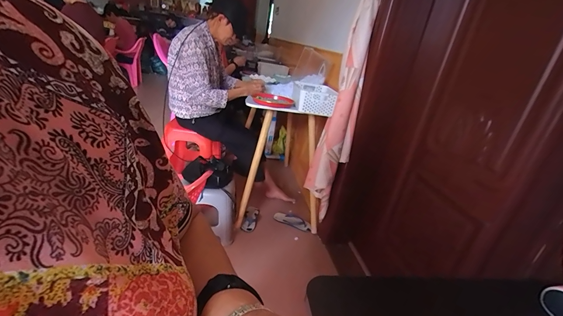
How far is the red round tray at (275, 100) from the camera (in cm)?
145.7
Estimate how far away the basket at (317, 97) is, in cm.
144.6
